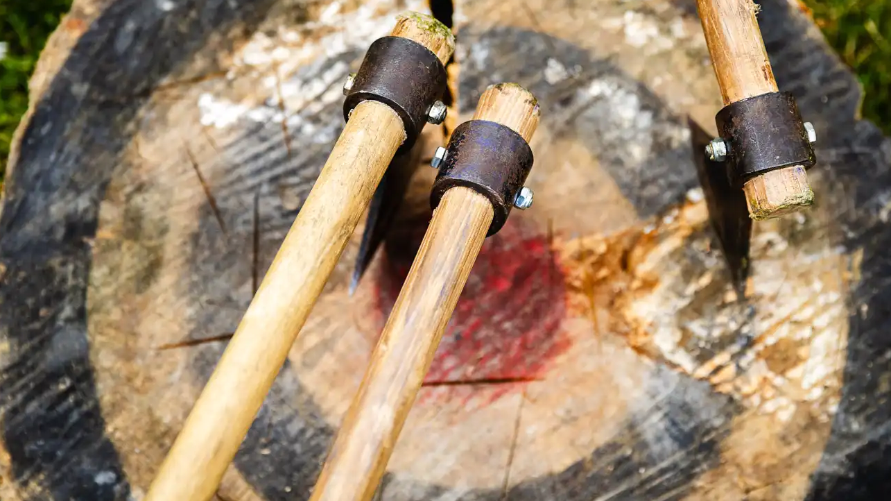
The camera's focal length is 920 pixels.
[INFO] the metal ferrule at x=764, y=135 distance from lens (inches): 17
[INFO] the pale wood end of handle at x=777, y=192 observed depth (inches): 17
